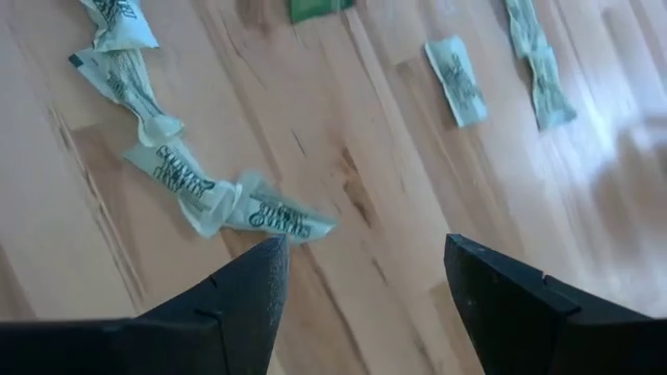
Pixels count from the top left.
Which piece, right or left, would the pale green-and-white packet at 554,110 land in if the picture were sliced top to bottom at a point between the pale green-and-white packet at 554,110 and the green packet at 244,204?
right
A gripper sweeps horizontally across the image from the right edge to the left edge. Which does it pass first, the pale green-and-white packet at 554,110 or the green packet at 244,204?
the pale green-and-white packet
